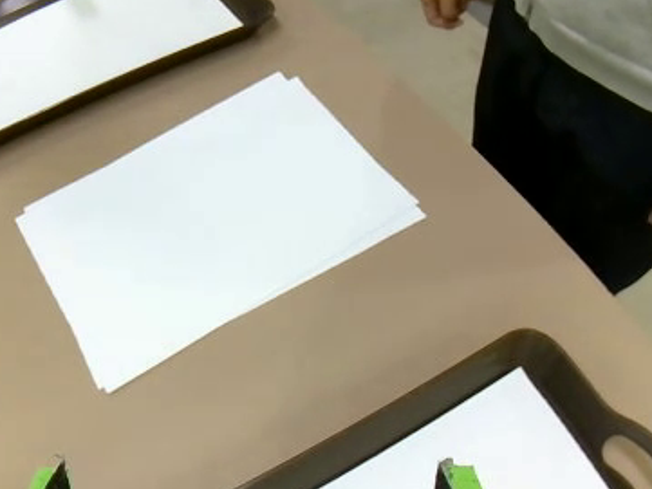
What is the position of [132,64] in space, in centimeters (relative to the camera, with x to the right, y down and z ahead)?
(-20.4, -19.7, 66.0)

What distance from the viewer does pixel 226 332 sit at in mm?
478

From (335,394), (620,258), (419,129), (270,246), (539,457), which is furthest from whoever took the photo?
(620,258)

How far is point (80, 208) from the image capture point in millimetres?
552

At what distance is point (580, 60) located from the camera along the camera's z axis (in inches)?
25.01

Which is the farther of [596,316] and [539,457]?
[596,316]

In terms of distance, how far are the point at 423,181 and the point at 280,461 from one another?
10.61 inches

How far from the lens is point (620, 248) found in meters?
0.784

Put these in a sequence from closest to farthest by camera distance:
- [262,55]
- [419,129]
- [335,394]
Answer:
1. [335,394]
2. [419,129]
3. [262,55]

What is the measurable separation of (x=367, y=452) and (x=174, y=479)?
0.436 feet

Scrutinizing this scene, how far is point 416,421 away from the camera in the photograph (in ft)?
1.386

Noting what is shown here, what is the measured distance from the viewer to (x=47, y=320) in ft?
1.596

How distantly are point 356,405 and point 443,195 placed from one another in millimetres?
203

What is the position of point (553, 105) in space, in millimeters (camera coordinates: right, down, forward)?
(263, -160, 705)

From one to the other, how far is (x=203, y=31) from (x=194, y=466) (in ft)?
1.556

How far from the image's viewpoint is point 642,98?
1.977 feet

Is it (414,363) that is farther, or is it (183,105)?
(183,105)

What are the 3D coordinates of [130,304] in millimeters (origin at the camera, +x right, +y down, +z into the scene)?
(-153, 46, 494)

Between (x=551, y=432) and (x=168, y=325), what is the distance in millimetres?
293

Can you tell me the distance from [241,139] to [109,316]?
20.8 cm

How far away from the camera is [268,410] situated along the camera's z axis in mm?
442

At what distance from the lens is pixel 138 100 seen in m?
0.632

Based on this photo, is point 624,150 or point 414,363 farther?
point 624,150
